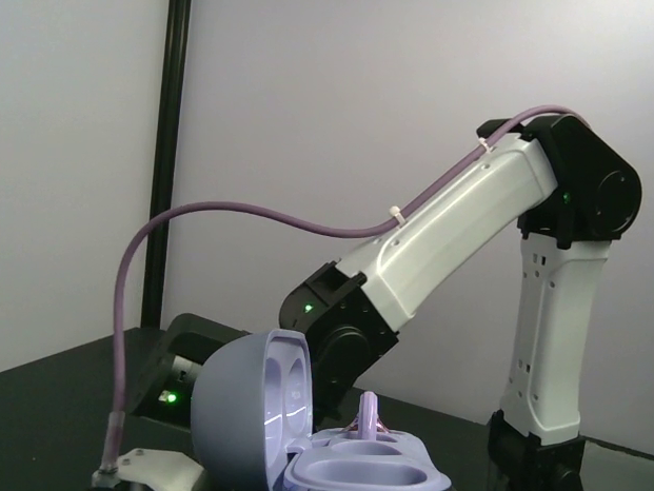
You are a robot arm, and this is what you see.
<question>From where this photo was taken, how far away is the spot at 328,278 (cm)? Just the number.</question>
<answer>35.0</answer>
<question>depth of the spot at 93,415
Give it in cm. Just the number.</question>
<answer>63.1</answer>
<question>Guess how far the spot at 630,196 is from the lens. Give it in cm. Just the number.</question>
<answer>35.5</answer>
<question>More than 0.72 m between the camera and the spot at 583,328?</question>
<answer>No.</answer>
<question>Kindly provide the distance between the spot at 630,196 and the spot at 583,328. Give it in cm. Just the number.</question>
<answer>12.1</answer>
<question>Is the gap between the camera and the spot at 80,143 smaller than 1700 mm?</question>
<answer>Yes.</answer>
